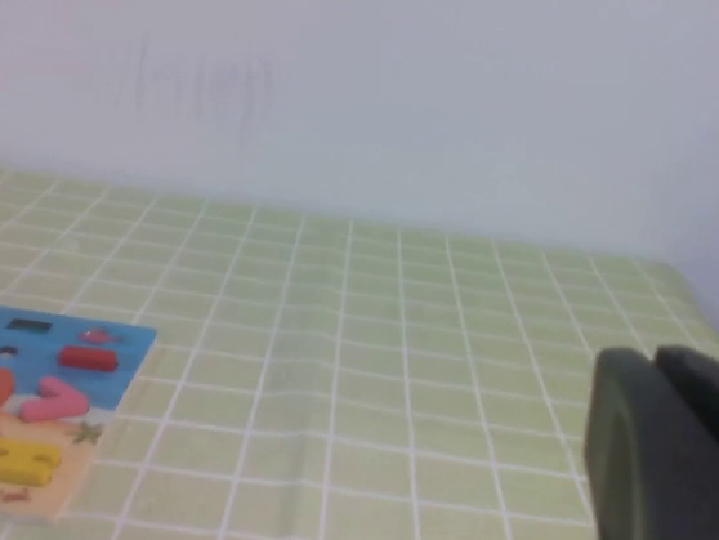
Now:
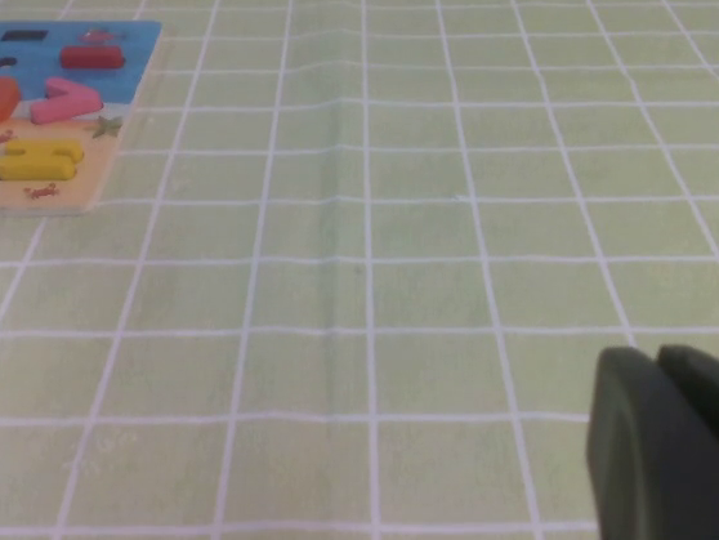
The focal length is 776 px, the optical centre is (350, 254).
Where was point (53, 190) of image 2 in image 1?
[25, 495]
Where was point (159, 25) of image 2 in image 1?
[154, 332]
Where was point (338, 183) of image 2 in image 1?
[294, 522]
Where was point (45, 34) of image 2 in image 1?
[49, 327]
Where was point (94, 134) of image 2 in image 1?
[75, 439]
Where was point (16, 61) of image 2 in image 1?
[16, 351]
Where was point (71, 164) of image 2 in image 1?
[48, 470]
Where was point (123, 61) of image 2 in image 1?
[115, 365]
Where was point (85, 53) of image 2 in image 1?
[83, 354]
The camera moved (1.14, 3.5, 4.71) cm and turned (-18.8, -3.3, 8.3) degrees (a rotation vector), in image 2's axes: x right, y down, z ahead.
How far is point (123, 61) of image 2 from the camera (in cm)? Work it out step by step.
Same point in image 1: (115, 365)
Lens distortion: small
Without the rotation = (115, 365) rotated by (18.8, 3.3, -8.3) degrees = (163, 138)
Parallax in y = 138 − 61 = 77 px
Pixels from centre = 138 − 254 = -116 px
Depth = (focal length × move down − pixels from centre × move ahead) / parallax = (776 × 3.5 − (-116) × 4.71) / 77 = (2716 − (-546.36)) / 77 = 3262.36 / 77 = 42.4 cm
